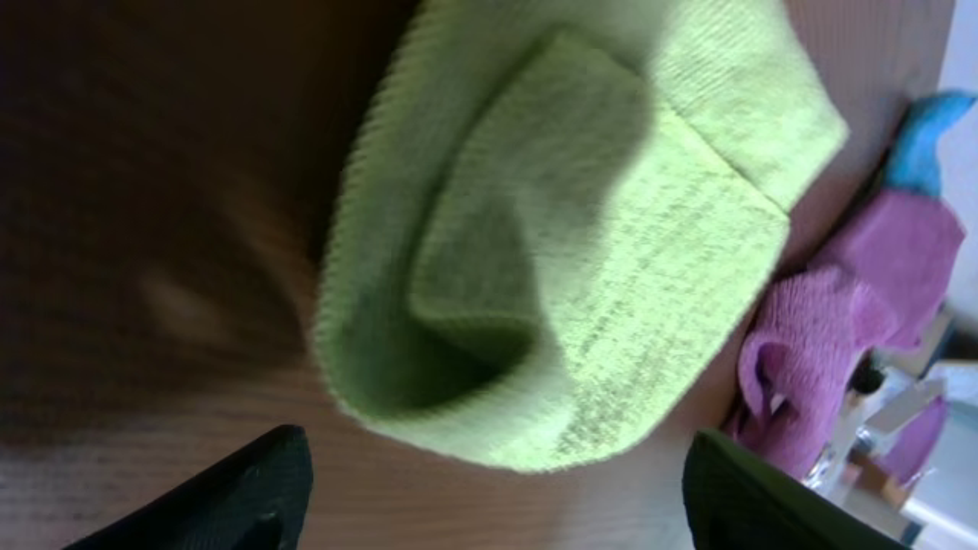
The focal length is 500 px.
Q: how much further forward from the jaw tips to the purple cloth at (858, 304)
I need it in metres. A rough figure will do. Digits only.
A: 0.26
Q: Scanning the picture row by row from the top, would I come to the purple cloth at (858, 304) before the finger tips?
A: yes
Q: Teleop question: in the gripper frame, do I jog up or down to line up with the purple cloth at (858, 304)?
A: down
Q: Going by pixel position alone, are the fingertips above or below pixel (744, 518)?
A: above
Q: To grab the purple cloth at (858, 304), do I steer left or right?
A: right
